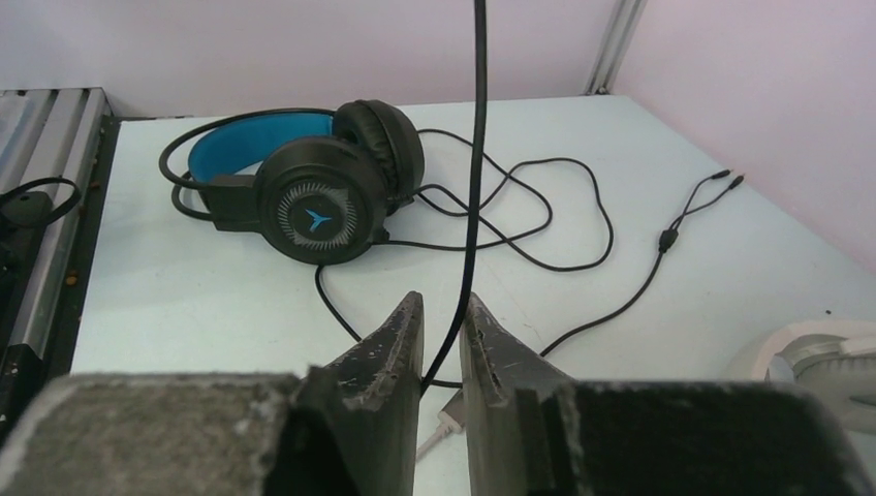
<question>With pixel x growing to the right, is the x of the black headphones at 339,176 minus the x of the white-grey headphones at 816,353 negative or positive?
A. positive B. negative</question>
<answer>B.</answer>
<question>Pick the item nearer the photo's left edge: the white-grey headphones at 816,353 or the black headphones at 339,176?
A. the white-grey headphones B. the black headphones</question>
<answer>B.</answer>
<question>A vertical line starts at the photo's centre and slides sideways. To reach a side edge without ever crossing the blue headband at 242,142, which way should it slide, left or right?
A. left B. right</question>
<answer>B.</answer>
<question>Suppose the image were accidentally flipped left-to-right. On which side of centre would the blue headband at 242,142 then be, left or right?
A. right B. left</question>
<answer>A.</answer>
